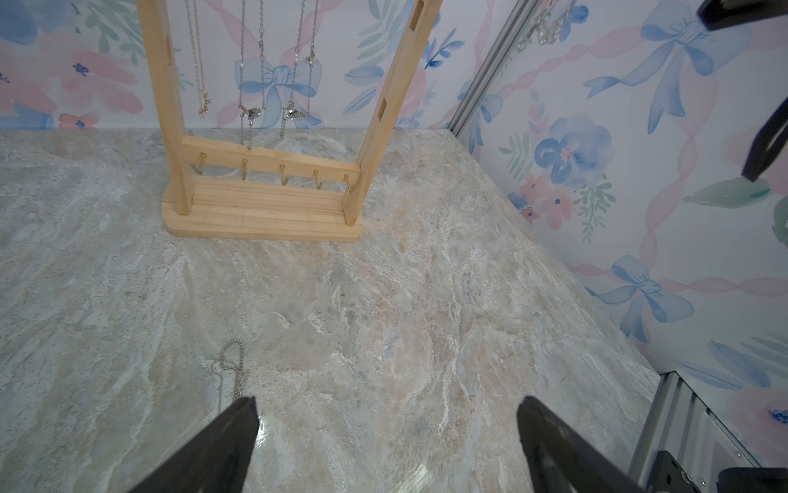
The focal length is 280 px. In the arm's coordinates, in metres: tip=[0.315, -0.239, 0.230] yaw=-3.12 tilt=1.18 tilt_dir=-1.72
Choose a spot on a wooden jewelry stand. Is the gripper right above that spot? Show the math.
Wooden jewelry stand: pixel (209, 208)
Where the gripper would land: (301, 460)
Gap right in the picture: about -0.160 m
Gap up in the picture: about 0.239 m
Picture right, in the arm's axes = (cos(yaw), sin(yaw)) = (cos(-3.12), sin(-3.12)) = (-1.000, -0.022)
Picture up, in the arm's axes = (-sin(yaw), cos(yaw)) = (0.022, -1.000)
Move = gap right * picture right + gap up * picture up = -0.160 * (-1.000, -0.022) + 0.239 * (0.022, -1.000) = (0.165, -0.235) m
Goal = tip + move = (0.315, -0.239) + (0.165, -0.235) = (0.480, -0.474) m
Distance to move = sqrt(0.165^2 + (-0.235)^2) = 0.287 m
Lined up (within 0.02 m)? 0.287 >= 0.02, so no
